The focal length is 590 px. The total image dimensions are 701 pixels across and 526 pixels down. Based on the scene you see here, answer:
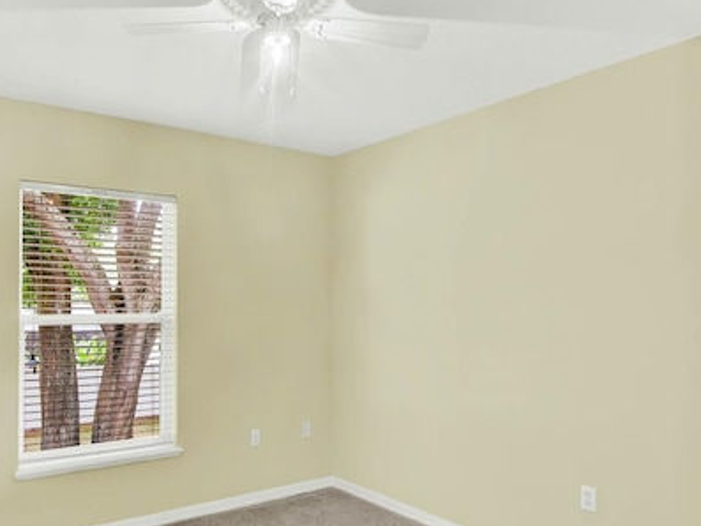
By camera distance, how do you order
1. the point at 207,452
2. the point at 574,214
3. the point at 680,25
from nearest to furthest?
the point at 680,25, the point at 574,214, the point at 207,452

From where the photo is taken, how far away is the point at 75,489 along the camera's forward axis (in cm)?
316

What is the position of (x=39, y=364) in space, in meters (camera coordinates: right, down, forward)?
(-1.76, 0.57, 3.15)

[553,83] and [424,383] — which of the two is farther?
[424,383]

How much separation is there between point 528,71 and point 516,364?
58.7 inches

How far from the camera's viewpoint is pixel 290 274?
168 inches

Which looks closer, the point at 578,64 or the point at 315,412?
the point at 578,64

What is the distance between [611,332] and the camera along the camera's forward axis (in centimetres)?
291

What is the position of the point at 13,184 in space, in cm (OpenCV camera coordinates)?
(-183, -43, 306)

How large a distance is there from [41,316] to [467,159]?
2.62 meters

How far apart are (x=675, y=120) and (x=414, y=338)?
6.05 feet

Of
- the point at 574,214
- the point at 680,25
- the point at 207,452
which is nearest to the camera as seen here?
the point at 680,25

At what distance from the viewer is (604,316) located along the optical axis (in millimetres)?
2939

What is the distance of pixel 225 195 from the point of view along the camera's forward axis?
394 centimetres

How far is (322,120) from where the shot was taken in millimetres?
3657

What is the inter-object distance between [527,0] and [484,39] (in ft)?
1.15

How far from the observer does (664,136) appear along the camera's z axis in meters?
2.78

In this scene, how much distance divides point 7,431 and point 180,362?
107cm

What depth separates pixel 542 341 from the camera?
3179mm

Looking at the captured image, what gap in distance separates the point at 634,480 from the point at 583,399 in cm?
41

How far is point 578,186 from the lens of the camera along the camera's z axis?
3080 mm

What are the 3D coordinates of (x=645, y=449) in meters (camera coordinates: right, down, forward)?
(1.30, 0.83, 2.75)

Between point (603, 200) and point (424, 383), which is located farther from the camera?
point (424, 383)
